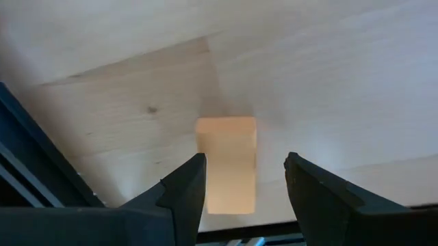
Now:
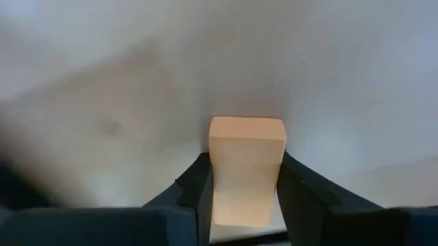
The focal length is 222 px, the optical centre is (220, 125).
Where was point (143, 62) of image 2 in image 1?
[188, 43]
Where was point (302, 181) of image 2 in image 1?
on the gripper
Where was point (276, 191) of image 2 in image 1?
on the gripper
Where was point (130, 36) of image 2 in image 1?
[181, 18]
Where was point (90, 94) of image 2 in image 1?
[133, 69]
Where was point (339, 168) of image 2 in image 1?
[345, 156]
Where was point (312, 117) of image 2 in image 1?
[327, 106]
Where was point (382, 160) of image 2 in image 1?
[383, 151]
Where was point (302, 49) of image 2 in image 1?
[327, 43]
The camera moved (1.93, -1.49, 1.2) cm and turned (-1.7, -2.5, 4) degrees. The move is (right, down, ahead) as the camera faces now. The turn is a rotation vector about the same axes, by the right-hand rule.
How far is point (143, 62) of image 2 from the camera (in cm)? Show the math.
Same point in image 1: (188, 43)
Lens distortion: small
Without the rotation = (188, 43) rotated by (1.7, 2.5, -4) degrees = (192, 38)
Shift in x = 192 - 143 = 49 px
Pixels from centre = 192 - 220 = -28 px
Depth = (focal length × move right - pixels from centre × move ahead) / shift = (222 × 1.93 - (-28) × 1.2) / 49 = (428.46 - (-33.6)) / 49 = 462.06 / 49 = 9.4 cm
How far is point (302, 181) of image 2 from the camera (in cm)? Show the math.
Same point in image 1: it moves with the camera, so can't triangulate
Estimated depth ≈ 7.3 cm
